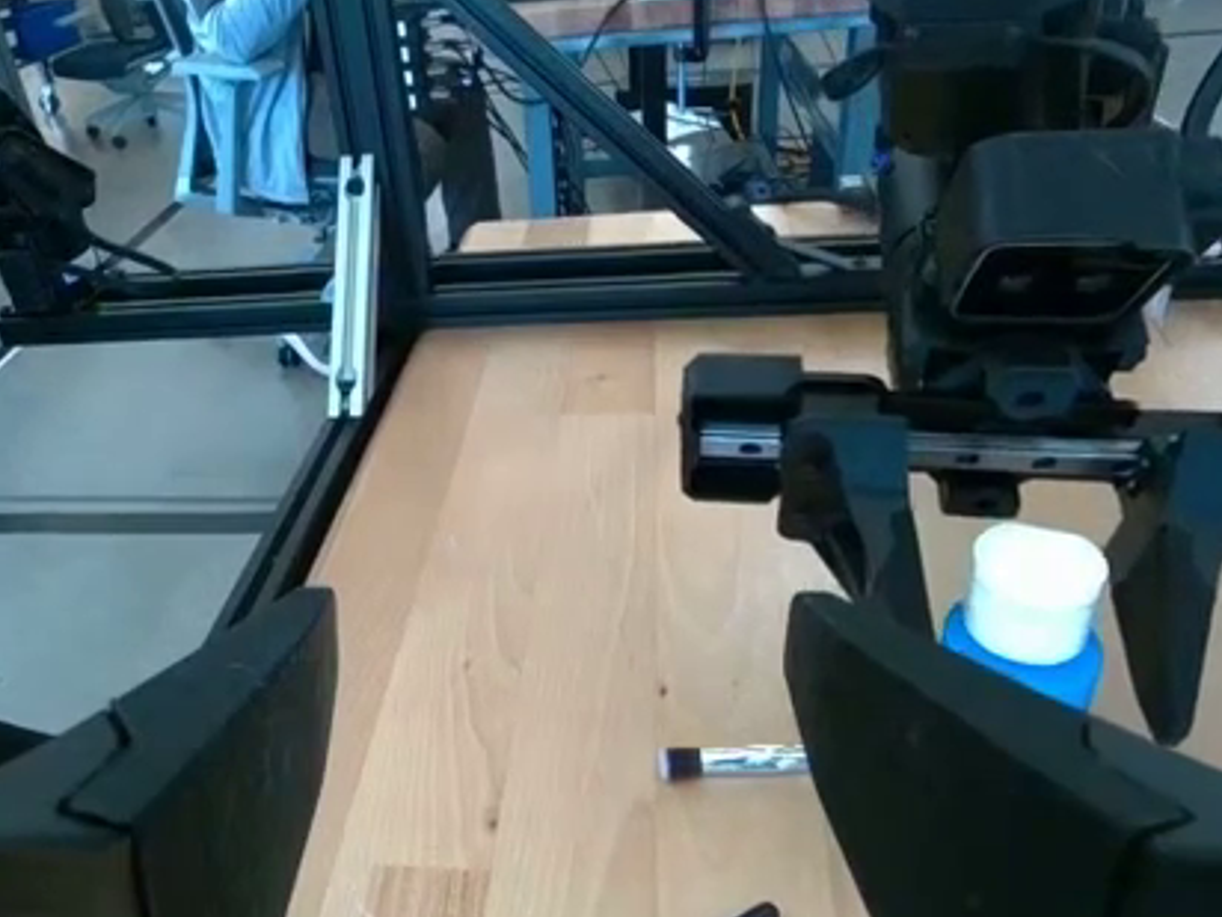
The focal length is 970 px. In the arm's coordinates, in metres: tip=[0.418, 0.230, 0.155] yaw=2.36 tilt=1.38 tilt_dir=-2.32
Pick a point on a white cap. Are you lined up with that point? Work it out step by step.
White cap: pixel (1042, 574)
Spot straight below the gripper: below the picture
Error right in the picture ≈ 0.104 m
Error up in the picture ≈ 0.086 m
Picture right, in the arm's axes = (cos(yaw), sin(yaw)) = (cos(2.36), sin(2.36)) = (-0.710, 0.704)
Picture up, in the arm's axes = (-sin(yaw), cos(yaw)) = (-0.704, -0.710)
Move = error right × picture right + error up × picture up = 0.104 × (-0.710, 0.704) + 0.086 × (-0.704, -0.710) = (-0.134, 0.012) m
Goal = tip + move = (0.418, 0.230) + (-0.134, 0.012) = (0.284, 0.242) m
Length of the move = √((-0.134)² + 0.012²) = 0.135 m
Lined up (within 0.02 m)? 0.135 ≥ 0.02, so no
